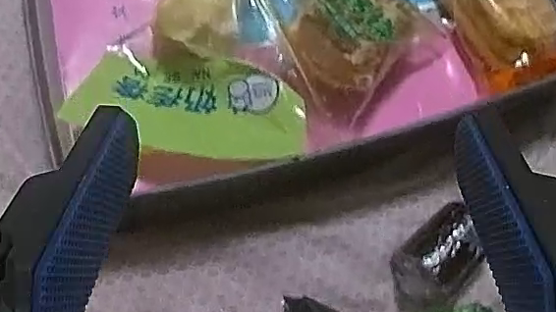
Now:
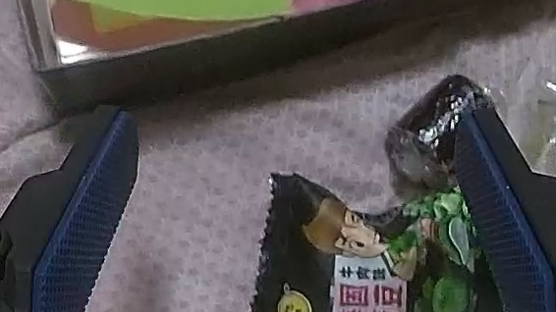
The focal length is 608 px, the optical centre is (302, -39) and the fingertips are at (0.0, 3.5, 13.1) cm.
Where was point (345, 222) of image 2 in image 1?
out of view
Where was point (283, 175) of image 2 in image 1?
[294, 297]
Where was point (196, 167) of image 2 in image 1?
[212, 285]
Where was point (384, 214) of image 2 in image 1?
out of view
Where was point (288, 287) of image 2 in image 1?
out of view
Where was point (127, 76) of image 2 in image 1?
[149, 207]
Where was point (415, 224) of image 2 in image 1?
out of view
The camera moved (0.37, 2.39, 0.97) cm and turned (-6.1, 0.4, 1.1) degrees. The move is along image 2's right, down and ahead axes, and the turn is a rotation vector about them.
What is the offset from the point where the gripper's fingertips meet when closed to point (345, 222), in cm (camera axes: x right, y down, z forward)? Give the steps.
Same point in image 1: out of view, so can't triangulate
Depth by eye ≈ 15.5 cm
Right of the camera ≈ 1.2 cm
Down from the camera ≈ 7.2 cm
From the fingertips = (right, down, depth) − fingertips = (1.2, 7.2, 15.5) − (0.0, 3.5, 13.1) = (1.2, 3.7, 2.4) cm
If I closed now, would that point be between the fingertips? no
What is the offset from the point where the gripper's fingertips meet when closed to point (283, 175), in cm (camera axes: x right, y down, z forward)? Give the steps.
Same point in image 1: (294, 297)
Lens distortion: too large to triangulate
Depth by eye ≈ 16.6 cm
Right of the camera ≈ -0.5 cm
Down from the camera ≈ 6.1 cm
From the fingertips = (right, down, depth) − fingertips = (-0.5, 6.1, 16.6) − (0.0, 3.5, 13.1) = (-0.5, 2.6, 3.5) cm
If I closed now, would that point be between the fingertips? no
